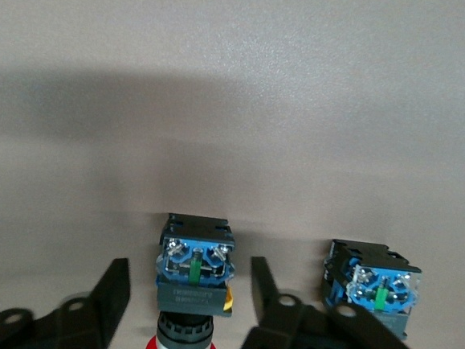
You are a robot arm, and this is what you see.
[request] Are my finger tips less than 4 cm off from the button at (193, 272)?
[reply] yes
